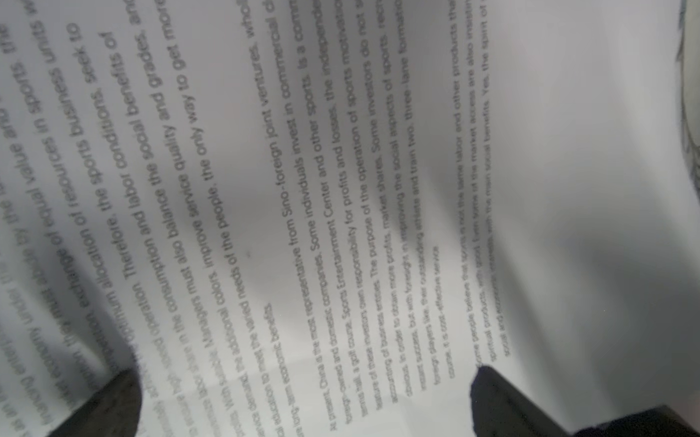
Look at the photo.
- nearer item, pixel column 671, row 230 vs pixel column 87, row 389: pixel column 87, row 389
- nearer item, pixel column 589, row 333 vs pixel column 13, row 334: pixel column 13, row 334
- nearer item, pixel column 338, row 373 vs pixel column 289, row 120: pixel column 289, row 120
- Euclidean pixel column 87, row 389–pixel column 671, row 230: 24.1 cm
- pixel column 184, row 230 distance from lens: 8.1 cm
